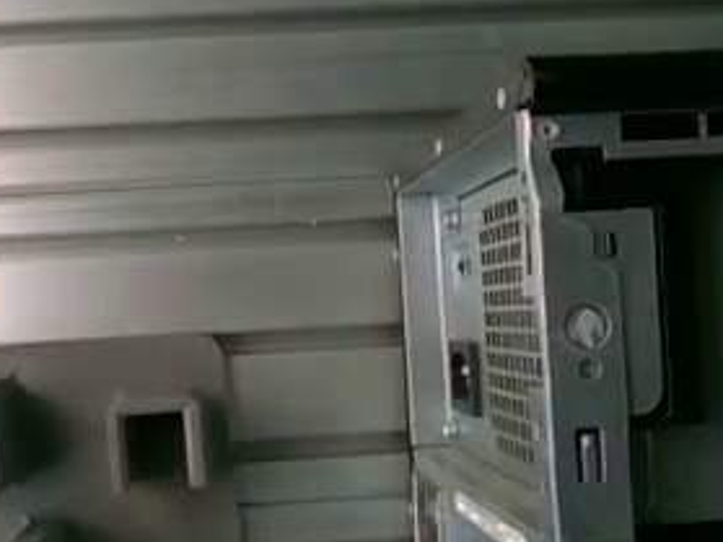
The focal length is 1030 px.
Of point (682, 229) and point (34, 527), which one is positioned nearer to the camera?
point (682, 229)

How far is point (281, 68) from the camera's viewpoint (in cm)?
38.5

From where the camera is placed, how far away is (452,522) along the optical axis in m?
0.314

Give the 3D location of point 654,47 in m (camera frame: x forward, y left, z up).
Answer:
(0.405, -0.110, 0.085)

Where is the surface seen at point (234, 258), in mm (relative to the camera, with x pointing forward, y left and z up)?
(379, 47, 5)

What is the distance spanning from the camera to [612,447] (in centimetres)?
21.8

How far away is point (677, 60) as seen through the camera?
224mm

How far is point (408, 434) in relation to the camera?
384 millimetres

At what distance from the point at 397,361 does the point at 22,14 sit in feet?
0.625

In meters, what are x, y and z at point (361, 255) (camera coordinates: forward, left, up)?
(0.385, 0.001, 0.006)

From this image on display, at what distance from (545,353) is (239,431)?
0.184 m

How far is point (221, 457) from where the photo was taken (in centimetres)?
36.8

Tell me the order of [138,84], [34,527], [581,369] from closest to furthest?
[581,369] < [34,527] < [138,84]

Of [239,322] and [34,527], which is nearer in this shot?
[34,527]

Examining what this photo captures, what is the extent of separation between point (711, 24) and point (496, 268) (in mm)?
166

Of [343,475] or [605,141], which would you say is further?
[343,475]

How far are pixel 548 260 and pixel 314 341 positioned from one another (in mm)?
175

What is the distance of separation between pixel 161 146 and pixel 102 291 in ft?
0.191

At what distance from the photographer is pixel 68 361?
362 mm

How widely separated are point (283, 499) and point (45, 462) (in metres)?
0.088

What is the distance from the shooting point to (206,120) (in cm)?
38.0

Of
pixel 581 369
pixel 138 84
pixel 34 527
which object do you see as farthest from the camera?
pixel 138 84

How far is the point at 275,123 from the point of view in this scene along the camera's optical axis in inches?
15.09
